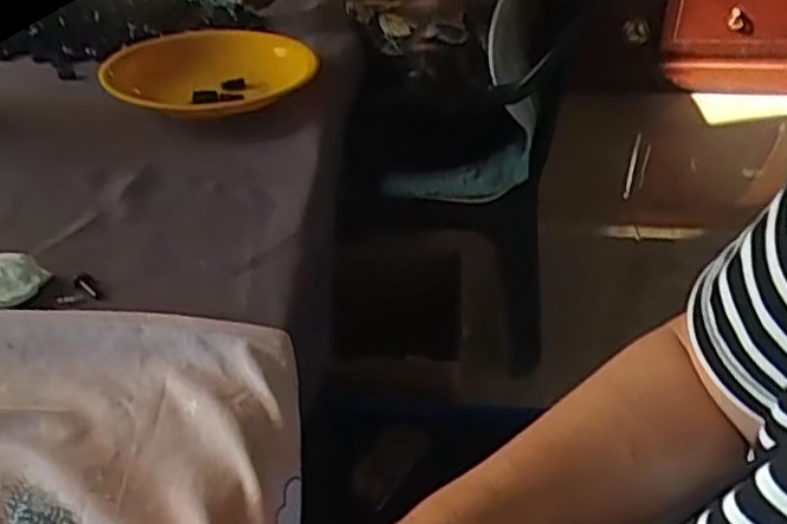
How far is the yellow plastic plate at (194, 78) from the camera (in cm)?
89.9
